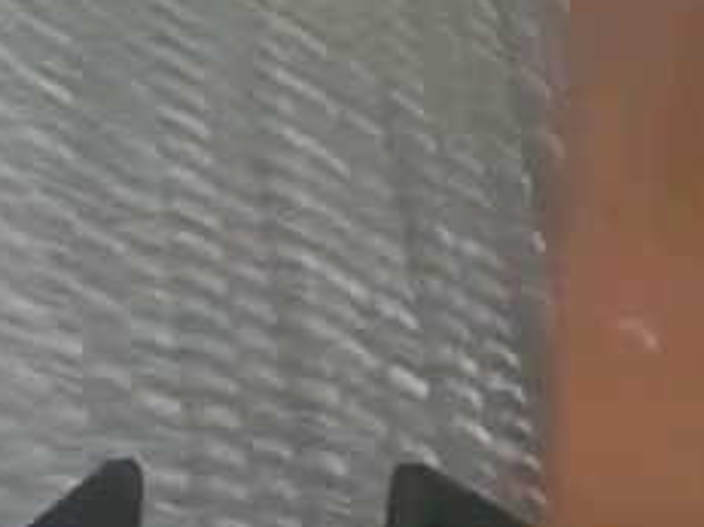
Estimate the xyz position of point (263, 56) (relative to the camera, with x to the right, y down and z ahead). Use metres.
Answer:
(-0.015, -0.034, 0.168)

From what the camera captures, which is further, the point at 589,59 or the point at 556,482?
the point at 589,59

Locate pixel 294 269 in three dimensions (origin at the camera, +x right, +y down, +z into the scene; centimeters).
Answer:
(-0.9, 0.1, 15.4)

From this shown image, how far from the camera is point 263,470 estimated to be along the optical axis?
0.140 m

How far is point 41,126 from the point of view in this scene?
0.510ft

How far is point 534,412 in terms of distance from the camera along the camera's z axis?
0.152 metres

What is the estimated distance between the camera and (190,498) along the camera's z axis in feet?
0.447

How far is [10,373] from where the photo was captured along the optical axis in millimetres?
138

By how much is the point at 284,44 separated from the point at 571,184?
0.169 feet

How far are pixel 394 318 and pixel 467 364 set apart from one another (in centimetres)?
1.3

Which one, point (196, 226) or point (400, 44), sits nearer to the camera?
point (196, 226)

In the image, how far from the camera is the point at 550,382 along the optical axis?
0.507ft

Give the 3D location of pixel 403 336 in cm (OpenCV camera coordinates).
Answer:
(0.7, 1.1, 15.3)

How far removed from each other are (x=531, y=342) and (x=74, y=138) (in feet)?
0.254

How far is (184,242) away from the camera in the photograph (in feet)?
0.499

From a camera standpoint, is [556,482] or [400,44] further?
[400,44]

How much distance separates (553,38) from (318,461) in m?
0.085

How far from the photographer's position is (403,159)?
165 mm

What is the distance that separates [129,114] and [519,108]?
64mm

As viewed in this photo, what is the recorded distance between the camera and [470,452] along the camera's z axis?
148 mm
